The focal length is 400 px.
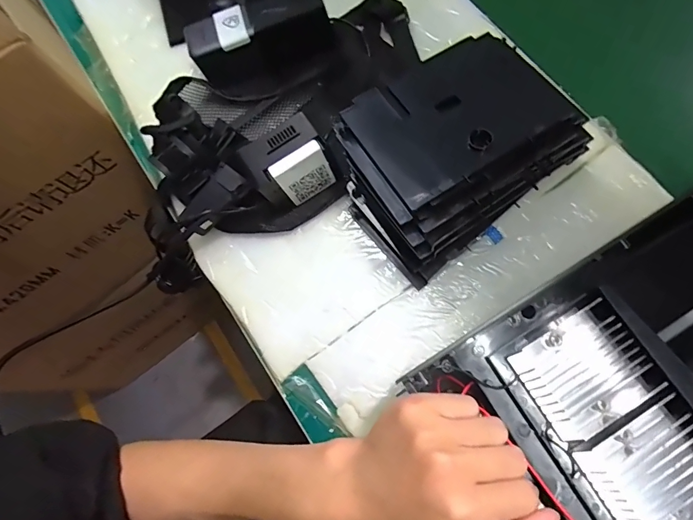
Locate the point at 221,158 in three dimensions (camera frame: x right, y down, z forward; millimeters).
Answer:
(-127, -106, 434)

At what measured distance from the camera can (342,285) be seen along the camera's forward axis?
16.11 inches

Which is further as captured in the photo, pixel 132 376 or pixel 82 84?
pixel 132 376

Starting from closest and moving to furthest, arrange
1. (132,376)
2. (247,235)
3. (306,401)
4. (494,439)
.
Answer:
(494,439)
(306,401)
(247,235)
(132,376)

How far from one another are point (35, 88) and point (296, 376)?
0.42 meters

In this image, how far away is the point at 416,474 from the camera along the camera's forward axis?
20.3 cm

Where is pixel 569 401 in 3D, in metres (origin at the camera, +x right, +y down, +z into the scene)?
(0.152, 0.096, 0.255)

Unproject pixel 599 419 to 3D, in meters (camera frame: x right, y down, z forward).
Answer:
(0.167, 0.105, 0.246)

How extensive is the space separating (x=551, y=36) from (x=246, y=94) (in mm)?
485

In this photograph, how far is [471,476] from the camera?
0.20m

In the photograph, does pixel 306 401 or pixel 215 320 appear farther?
pixel 215 320

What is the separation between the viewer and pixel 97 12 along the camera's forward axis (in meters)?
0.53

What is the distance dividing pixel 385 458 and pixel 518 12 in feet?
2.10

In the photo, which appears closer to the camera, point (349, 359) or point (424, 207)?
point (424, 207)

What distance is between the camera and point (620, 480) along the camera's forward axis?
0.24m

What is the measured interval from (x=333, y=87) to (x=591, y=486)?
1.432 feet

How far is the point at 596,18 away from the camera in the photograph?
1.943 ft

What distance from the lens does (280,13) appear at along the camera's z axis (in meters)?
0.42

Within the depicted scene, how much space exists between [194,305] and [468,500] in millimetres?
1048

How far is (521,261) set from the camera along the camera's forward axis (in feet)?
1.25

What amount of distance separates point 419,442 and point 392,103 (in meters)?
0.27

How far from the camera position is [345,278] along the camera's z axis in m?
0.41

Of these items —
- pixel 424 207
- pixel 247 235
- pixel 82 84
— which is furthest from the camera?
pixel 82 84
